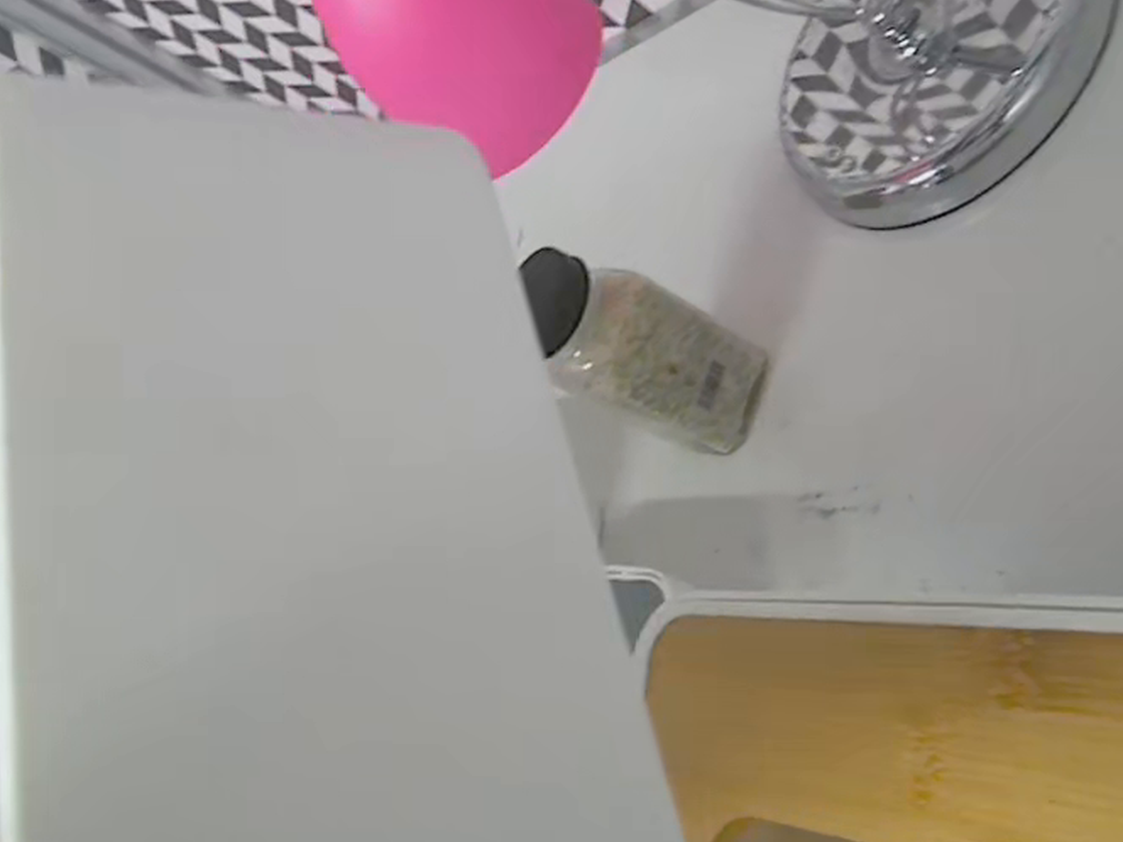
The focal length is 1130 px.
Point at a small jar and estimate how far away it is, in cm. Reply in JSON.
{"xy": [636, 349], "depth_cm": 45.8}
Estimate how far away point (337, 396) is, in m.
0.113
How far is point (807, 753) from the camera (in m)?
0.242
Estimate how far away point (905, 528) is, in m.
0.402
